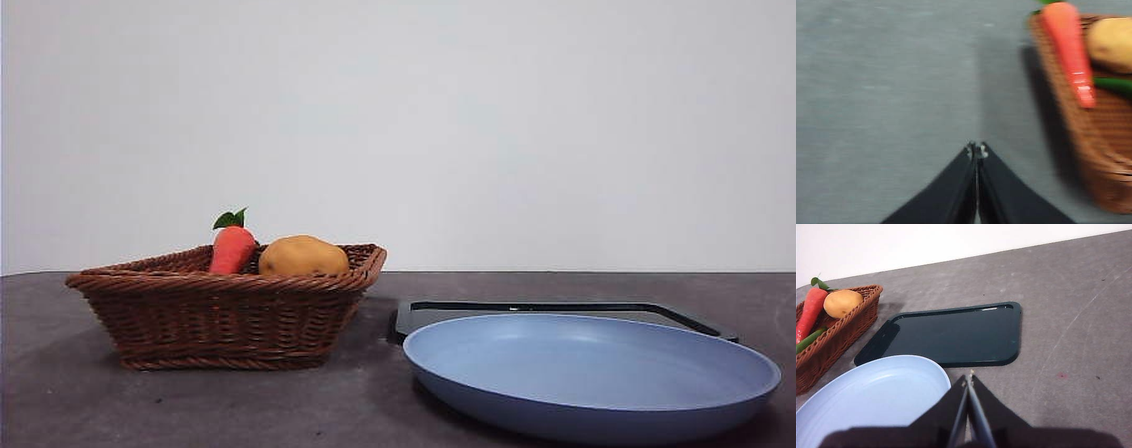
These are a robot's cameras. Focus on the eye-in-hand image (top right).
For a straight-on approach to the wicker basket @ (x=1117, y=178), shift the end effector 3.4 in to the right and 2.5 in down.
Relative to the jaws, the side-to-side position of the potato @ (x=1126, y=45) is 6.7 in to the right.
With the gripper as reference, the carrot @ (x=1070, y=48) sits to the right.
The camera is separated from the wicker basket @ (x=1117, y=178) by 8.9 in.
